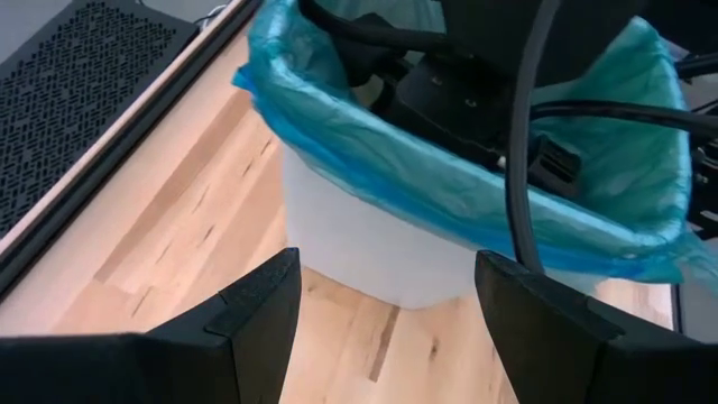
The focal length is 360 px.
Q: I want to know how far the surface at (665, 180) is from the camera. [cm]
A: about 18.9 centimetres
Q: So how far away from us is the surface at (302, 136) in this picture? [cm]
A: about 16.9 centimetres
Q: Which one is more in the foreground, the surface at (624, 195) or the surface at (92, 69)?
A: the surface at (624, 195)
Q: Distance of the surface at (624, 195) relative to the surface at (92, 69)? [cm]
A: about 85.2 centimetres
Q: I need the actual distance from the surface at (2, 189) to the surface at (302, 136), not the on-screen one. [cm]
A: about 65.4 centimetres
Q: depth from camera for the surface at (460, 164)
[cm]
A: about 15.9 centimetres
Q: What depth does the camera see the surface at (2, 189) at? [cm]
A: about 55.7 centimetres
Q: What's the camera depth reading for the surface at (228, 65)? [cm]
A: about 51.0 centimetres
